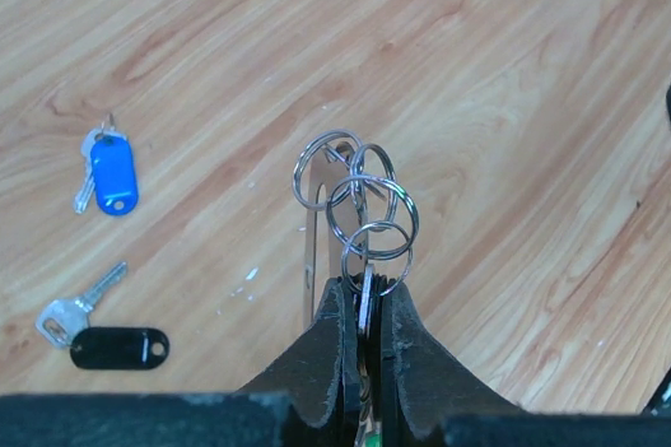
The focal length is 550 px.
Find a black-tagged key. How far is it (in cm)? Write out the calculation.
Location: (130, 349)
Edge pixels: (70, 348), (168, 348)
Size in the image = 168 - 70 = 98 px
Physical size ≈ 4.8 cm
Distance from the camera = focal length × physical size / size in the image = 550 × 4.8 / 98 = 26.9 cm
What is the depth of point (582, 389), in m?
0.304
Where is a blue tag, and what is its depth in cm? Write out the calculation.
Location: (112, 153)
Edge pixels: (94, 177), (134, 171)
Size in the image = √((134 - 94)² + (177 - 171)²) = 40 px
Physical size ≈ 2.2 cm
Distance from the camera = focal length × physical size / size in the image = 550 × 2.2 / 40 = 30.2 cm
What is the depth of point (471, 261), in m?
0.323
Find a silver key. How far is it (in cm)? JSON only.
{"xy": [63, 317], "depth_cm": 28.5}
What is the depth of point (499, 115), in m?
0.360
